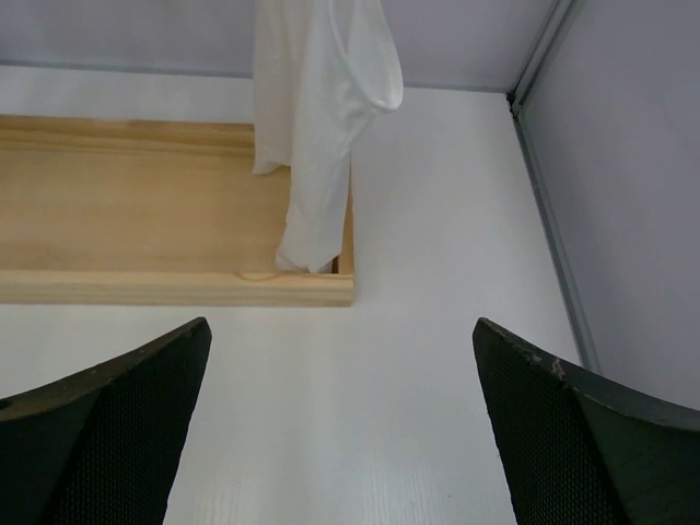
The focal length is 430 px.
How far off is the spot at pixel (346, 482) from whoever took this picture? 0.405 m
Quick one: depth of the spot at pixel (200, 128)? 0.547 m
Does the camera see the spot at pixel (173, 490) at a greater distance than the spot at pixel (252, 25)? (yes/no) No
how far is the spot at pixel (188, 230) from the spot at pixel (346, 482) in real life 0.338 m
